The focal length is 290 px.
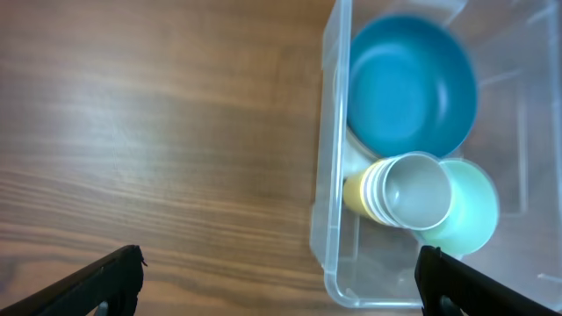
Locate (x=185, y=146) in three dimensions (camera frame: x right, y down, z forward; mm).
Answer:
(-132, -17, 392)

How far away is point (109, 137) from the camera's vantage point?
0.38 meters

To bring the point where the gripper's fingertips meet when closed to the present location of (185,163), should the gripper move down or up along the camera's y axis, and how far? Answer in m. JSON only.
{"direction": "up", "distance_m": 0.027}

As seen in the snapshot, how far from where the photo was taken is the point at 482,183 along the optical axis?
14.29 inches

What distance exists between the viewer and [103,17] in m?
0.40

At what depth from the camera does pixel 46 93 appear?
0.37 metres

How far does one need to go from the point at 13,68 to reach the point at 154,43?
0.18 metres

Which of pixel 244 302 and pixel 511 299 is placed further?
pixel 244 302

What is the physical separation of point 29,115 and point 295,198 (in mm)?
368

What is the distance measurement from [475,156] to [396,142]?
14.7 centimetres

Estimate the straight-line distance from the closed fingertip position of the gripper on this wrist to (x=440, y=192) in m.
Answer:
0.28

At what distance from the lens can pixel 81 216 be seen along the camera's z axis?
1.186 feet

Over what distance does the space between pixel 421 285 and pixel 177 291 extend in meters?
0.35

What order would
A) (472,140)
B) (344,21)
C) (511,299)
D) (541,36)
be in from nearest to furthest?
(511,299), (344,21), (541,36), (472,140)

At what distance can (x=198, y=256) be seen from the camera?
376mm

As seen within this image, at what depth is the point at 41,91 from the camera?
0.37m

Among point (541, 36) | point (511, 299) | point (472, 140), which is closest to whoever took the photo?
point (511, 299)

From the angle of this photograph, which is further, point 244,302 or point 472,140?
point 472,140

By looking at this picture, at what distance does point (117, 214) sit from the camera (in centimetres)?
36.8

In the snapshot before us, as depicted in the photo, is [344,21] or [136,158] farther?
[136,158]

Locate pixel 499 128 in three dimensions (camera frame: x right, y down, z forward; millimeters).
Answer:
(359, -50, 466)

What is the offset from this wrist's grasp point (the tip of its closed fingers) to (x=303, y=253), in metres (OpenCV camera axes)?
(0.031, 0.098, 0.301)

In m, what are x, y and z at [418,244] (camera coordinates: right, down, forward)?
(0.203, 0.128, 0.421)

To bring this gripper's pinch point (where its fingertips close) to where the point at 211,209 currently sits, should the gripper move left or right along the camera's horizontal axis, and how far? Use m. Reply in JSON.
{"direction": "left", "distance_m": 0.095}

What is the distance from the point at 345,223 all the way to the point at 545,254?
0.34 metres

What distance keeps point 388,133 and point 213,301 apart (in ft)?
1.11

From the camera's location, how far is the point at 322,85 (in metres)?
0.43
